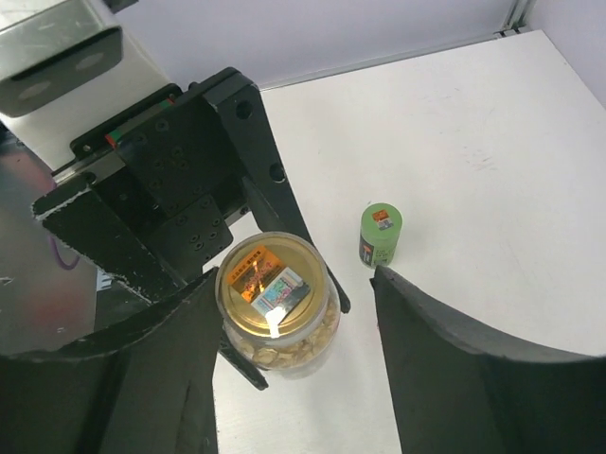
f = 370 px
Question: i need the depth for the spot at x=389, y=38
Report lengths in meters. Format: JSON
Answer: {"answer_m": 0.74}

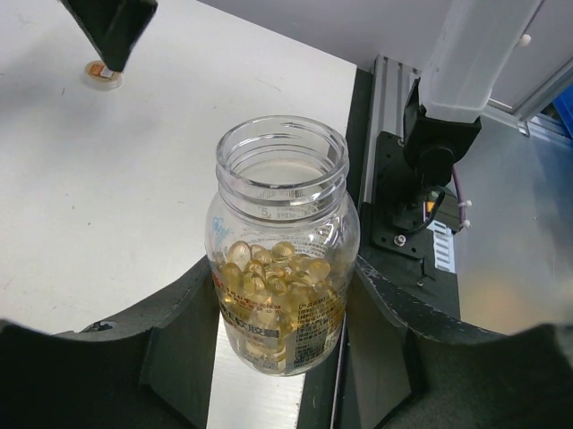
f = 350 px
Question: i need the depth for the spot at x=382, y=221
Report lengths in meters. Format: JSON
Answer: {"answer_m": 0.43}

